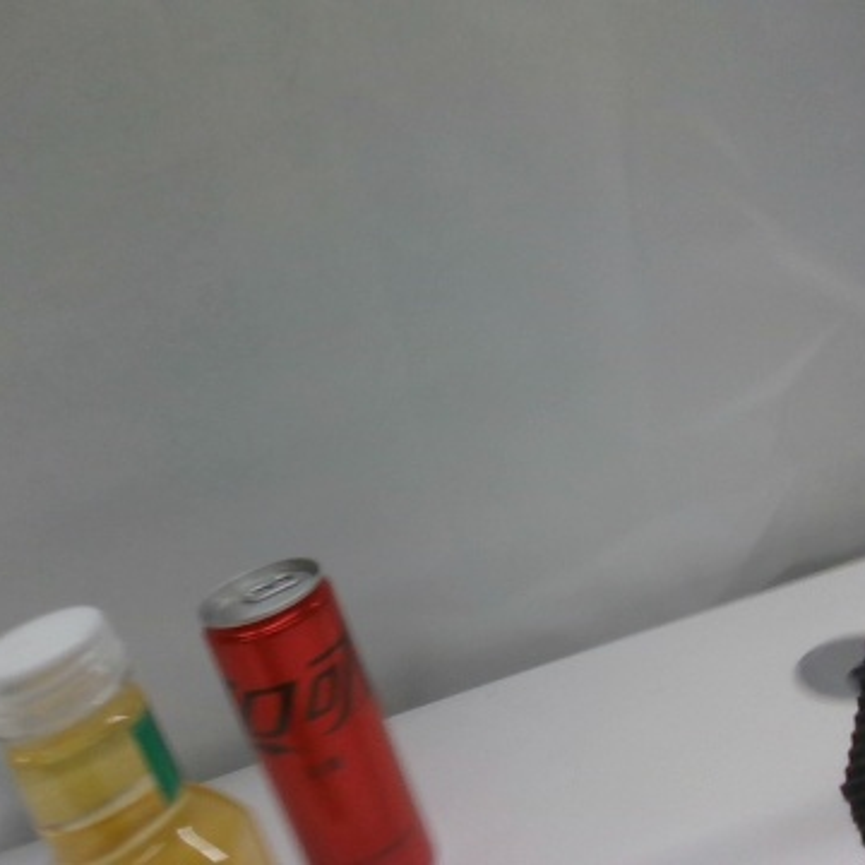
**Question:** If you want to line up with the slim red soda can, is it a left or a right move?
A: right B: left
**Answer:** B

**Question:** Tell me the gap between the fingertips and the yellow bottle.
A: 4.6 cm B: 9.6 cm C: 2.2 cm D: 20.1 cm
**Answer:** D

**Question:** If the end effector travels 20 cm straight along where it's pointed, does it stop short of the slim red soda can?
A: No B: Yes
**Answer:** B

